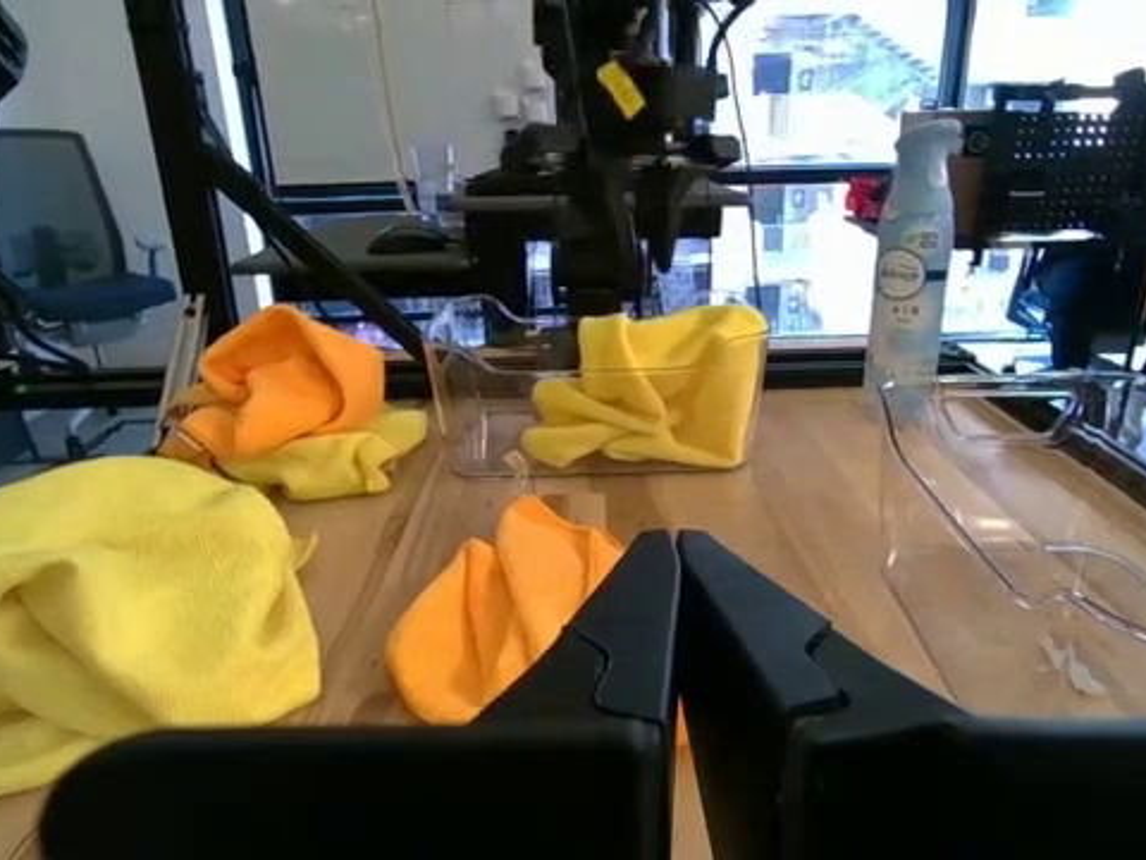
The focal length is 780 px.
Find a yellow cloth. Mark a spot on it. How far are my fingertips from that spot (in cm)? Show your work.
Where the fingertips would meet: at (682, 566), depth ~ 10.9 cm
Yellow cloth: at (655, 404), depth ~ 59.0 cm
Ahead = object depth - fingertip depth = 59.0 - 10.9 = 48.1 cm
Right of the fingertips ~ 2.6 cm
Down from the fingertips ~ -4.0 cm
Straight-line distance = sqrt(ahead**2 + right**2 + down**2) = sqrt(48.1**2 + 2.6**2 + (-4.0)**2) = 48.3 cm
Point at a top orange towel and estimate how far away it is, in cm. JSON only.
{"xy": [290, 371], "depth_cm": 59.0}
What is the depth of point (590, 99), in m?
0.516
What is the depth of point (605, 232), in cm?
55.0
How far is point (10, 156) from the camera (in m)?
2.872
